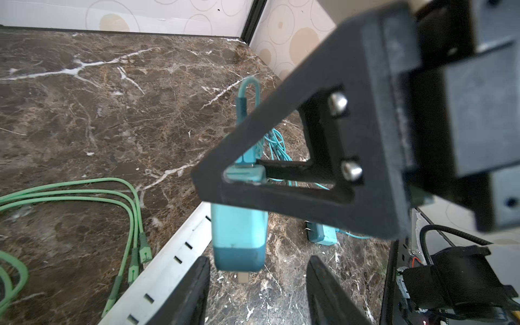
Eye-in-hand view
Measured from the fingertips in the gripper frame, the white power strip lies 3.3 inches to the left, 2.1 inches down and 0.4 inches forward.
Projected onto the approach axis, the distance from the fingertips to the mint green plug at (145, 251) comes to 3.1 inches.
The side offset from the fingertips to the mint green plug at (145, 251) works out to 5.0 inches to the left.
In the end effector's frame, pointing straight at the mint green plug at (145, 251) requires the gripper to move down.
